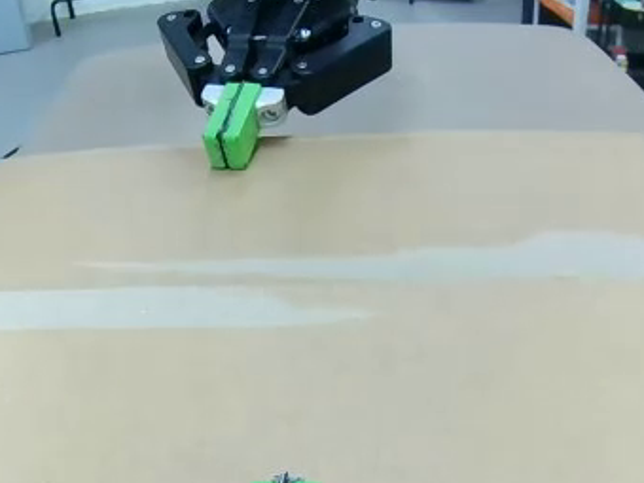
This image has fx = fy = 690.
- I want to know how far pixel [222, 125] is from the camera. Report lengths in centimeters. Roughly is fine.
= 30
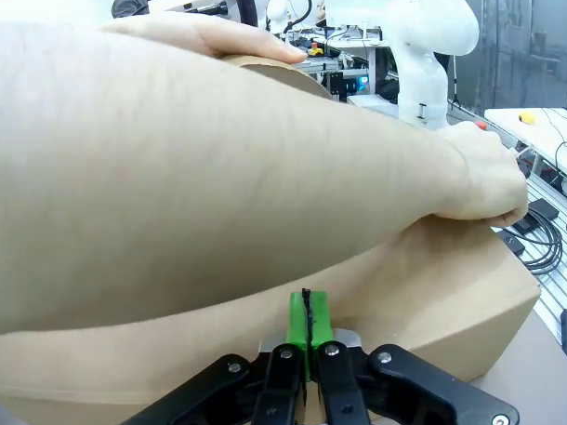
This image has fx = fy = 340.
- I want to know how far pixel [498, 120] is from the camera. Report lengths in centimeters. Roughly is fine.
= 86
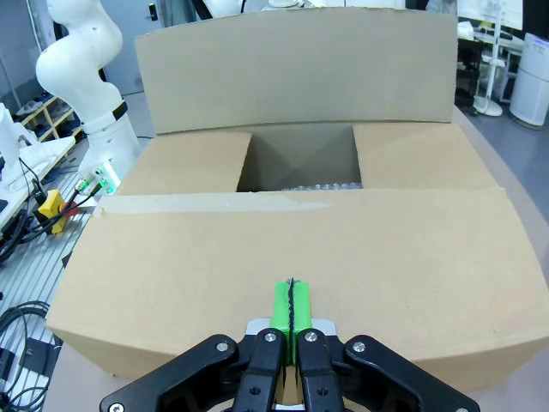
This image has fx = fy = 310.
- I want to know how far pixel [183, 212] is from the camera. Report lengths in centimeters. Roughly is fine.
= 23
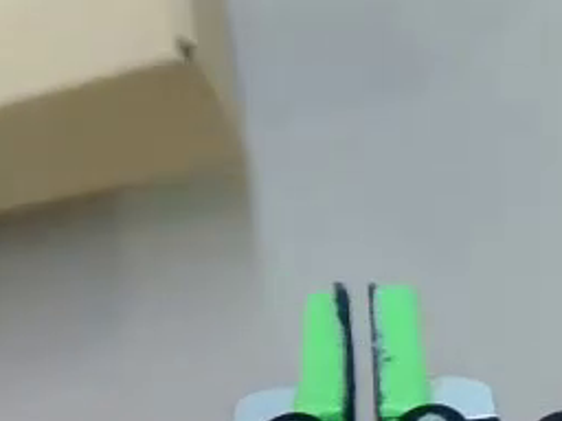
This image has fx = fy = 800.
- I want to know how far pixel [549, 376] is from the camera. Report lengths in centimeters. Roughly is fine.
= 45
